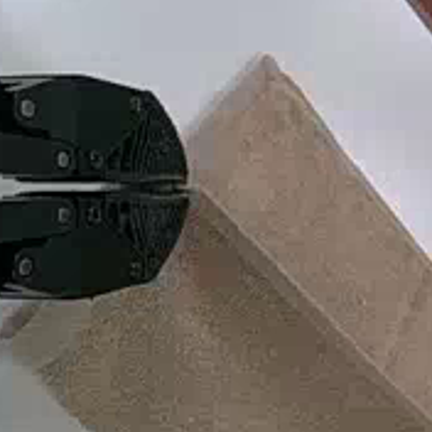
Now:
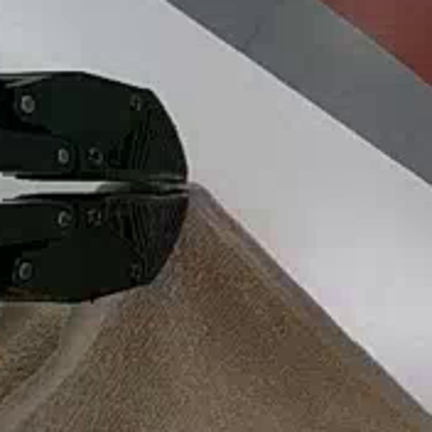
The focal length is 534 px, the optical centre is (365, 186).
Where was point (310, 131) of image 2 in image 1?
[413, 41]
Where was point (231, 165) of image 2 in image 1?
[370, 54]
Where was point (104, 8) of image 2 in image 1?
out of view
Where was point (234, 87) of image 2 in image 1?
out of view
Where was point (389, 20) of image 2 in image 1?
out of view
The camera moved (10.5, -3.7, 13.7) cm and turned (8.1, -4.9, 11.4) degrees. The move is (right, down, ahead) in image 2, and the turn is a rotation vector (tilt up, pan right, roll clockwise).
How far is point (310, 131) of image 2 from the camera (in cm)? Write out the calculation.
Match in image 1: (413, 41)
Lens distortion: small
Without the rotation = (413, 41) rotated by (-8.1, 4.9, -11.4) degrees = (435, 107)
Disparity in x = 435 − 310 = 125 px
Pixels from centre = 435 − 365 = 70 px
Depth = (focal length × move right − pixels from centre × move ahead) ÷ disparity = (534 × 10.5 − 70 × 13.7) ÷ 125 = (5607 − 959) ÷ 125 = 4648 ÷ 125 = 37.2 cm
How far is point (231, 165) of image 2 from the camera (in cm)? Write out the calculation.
Match in image 1: (370, 54)
Lens distortion: small
Without the rotation = (370, 54) rotated by (-8.1, 4.9, -11.4) degrees = (397, 128)
Disparity in x = 397 − 231 = 166 px
Pixels from centre = 397 − 365 = 32 px
Depth = (focal length × move right − pixels from centre × move ahead) ÷ disparity = (534 × 10.5 − 32 × 13.7) ÷ 166 = (5607 − 438.4) ÷ 166 = 5168.6 ÷ 166 = 31.1 cm
